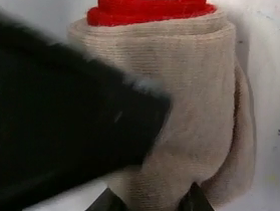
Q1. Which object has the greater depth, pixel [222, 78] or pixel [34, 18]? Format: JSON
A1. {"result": "pixel [34, 18]"}

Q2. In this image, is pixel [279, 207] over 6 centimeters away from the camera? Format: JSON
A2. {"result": true}

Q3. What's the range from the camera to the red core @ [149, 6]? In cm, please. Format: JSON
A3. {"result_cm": 10.3}

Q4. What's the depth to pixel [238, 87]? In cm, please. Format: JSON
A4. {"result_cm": 12.2}

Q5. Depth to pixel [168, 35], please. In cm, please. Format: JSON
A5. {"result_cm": 10.0}

